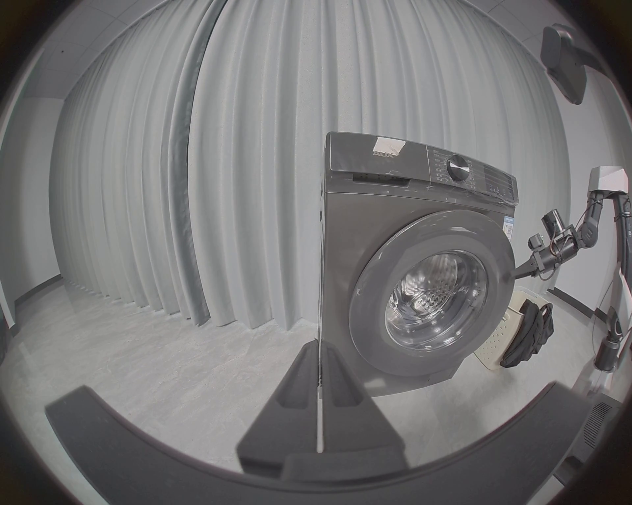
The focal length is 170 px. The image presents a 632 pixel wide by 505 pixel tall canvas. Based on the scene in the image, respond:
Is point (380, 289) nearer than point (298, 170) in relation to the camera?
Yes

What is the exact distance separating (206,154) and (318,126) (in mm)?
548

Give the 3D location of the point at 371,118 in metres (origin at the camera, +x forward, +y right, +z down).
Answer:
(0.650, 0.264, -0.629)

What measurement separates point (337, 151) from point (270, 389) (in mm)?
834

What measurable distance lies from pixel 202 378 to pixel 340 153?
966 millimetres

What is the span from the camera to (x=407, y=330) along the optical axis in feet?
1.558

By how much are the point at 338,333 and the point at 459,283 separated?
1.329 ft

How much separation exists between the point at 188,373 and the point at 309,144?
3.969 ft

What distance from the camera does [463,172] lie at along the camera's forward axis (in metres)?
0.288

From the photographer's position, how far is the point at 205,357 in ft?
2.236

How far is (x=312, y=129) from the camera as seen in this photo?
68.2 centimetres

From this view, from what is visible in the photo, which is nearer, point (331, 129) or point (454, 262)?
point (454, 262)

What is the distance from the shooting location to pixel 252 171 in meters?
0.734

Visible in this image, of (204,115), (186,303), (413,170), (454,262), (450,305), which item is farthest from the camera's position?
(186,303)

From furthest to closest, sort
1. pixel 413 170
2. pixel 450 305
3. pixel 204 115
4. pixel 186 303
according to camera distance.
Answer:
pixel 186 303 → pixel 204 115 → pixel 450 305 → pixel 413 170

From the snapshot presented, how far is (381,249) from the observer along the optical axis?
12.89 inches

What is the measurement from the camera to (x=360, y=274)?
0.375 meters

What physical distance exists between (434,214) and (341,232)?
198 mm

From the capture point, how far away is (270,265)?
85.4 cm

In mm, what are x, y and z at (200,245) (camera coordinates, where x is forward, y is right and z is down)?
(756, -573, -35)

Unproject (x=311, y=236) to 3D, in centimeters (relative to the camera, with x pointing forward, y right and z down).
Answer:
(83.1, -1.7, -7.7)

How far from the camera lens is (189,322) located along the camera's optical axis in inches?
35.94

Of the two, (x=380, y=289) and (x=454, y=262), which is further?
(x=454, y=262)
